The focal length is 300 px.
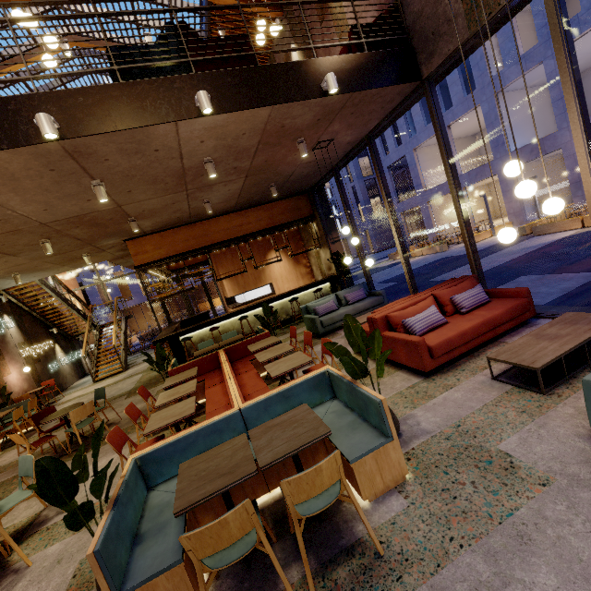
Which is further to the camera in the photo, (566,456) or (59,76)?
(59,76)

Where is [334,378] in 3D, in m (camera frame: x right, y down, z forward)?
(0.46, 0.97, 3.47)

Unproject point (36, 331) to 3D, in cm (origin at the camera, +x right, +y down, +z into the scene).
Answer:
(-1128, 155, 1287)

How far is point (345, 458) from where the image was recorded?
2590mm

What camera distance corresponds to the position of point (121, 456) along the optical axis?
12.0 feet

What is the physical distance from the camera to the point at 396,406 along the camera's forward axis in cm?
383

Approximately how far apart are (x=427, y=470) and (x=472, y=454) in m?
0.44

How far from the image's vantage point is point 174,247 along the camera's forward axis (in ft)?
33.1

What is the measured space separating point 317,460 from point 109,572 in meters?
1.91

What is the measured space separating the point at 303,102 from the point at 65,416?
7.62 meters

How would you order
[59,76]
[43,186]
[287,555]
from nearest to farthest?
[287,555], [59,76], [43,186]

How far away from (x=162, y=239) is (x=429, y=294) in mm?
8534

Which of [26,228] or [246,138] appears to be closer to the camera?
[246,138]

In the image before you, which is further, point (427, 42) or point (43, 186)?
point (427, 42)

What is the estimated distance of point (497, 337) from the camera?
4.74 m

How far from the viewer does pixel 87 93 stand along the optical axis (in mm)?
3867

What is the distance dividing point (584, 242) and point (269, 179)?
11.3m

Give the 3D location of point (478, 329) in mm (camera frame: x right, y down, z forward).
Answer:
(2748, 505, 4430)

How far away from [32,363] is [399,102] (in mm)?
15433

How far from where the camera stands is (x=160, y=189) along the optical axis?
647cm

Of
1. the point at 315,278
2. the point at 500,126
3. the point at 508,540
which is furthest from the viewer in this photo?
the point at 500,126

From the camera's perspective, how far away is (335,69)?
16.2 feet

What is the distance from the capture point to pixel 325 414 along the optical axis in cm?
338
